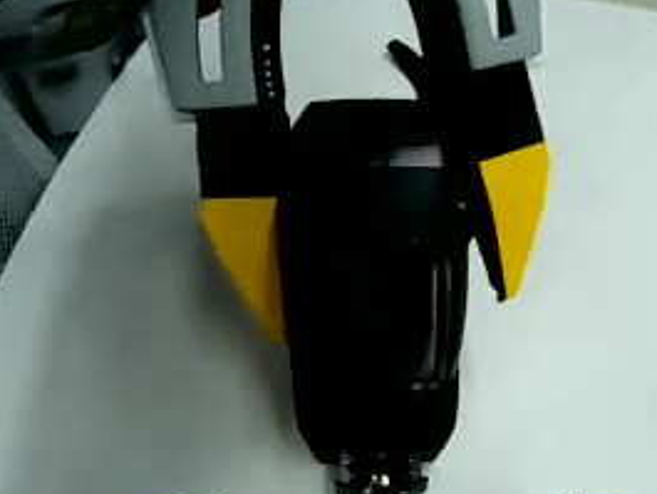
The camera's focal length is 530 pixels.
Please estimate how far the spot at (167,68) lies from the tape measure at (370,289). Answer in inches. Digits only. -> 3.1
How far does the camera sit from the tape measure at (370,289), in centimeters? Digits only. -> 12.1
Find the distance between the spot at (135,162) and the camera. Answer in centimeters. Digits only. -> 26.8
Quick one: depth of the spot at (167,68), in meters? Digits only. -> 0.129
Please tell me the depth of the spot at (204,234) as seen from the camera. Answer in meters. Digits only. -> 0.227
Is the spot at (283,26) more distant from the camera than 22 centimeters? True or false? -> true
